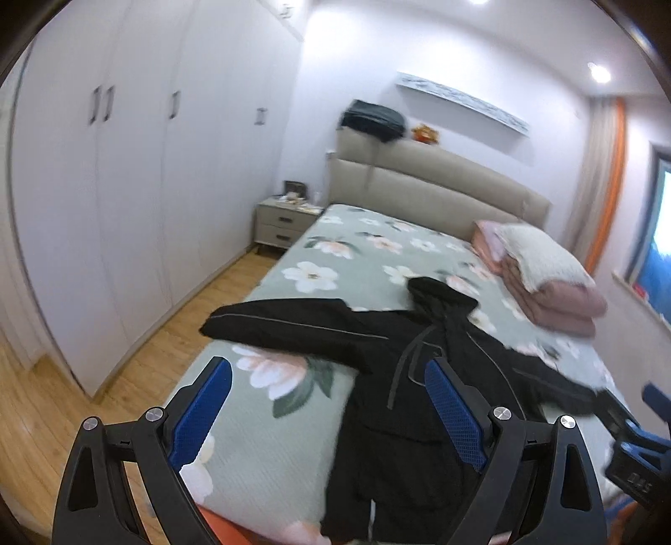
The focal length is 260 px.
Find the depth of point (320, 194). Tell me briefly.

The depth of point (320, 194) is 2.04m.

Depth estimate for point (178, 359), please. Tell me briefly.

Point (178, 359) appears at a camera distance of 1.04m.

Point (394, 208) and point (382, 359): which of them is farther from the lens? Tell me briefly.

Between point (394, 208) and point (382, 359), the greater distance from the camera belongs to point (394, 208).

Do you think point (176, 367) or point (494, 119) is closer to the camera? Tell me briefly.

Measured from the camera, the closer of point (176, 367) and point (494, 119) is point (176, 367).

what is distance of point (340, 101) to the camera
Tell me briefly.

The camera is separated from point (340, 101) by 1.73m.

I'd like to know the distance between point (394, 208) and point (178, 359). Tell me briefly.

The estimated distance from point (178, 359) to point (394, 208) is 1.70m.

